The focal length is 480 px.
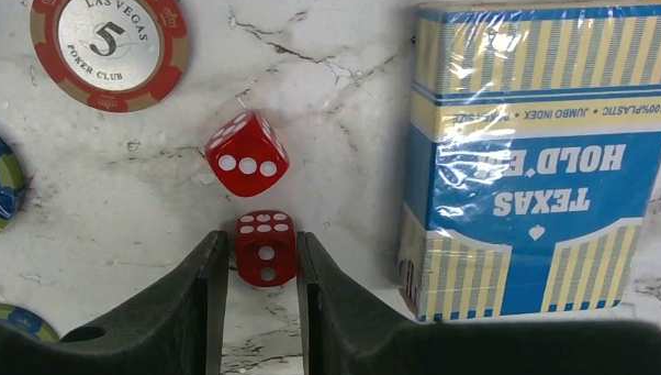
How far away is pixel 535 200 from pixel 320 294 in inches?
2.91

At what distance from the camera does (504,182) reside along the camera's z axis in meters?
0.133

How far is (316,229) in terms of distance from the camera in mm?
155

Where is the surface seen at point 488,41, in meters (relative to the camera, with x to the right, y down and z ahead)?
(0.037, -0.035, 0.116)

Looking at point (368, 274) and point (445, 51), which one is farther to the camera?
point (368, 274)

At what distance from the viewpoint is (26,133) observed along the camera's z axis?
12.8cm

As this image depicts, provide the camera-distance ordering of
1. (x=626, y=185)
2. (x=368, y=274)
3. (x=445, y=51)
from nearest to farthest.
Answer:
(x=445, y=51)
(x=626, y=185)
(x=368, y=274)

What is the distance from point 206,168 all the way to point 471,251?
8.1 centimetres

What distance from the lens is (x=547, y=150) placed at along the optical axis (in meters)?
0.131

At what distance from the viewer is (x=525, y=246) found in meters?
0.142

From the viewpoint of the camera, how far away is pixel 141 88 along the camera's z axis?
0.125 metres

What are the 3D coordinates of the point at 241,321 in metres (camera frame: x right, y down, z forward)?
(-0.032, 0.047, 0.166)

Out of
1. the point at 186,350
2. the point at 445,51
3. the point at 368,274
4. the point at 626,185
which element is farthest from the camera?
the point at 368,274

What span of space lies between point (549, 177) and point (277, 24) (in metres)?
0.084

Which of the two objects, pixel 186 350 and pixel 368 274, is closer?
pixel 186 350

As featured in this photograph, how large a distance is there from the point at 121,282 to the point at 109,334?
0.297 ft

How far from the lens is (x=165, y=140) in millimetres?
135

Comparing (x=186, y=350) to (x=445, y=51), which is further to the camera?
(x=445, y=51)

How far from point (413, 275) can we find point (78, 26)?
0.118 metres

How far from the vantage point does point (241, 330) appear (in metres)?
0.167

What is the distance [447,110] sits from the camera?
12.2 centimetres

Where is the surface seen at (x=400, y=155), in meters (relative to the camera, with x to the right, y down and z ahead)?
(0.021, -0.010, 0.148)

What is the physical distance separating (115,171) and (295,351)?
91 mm
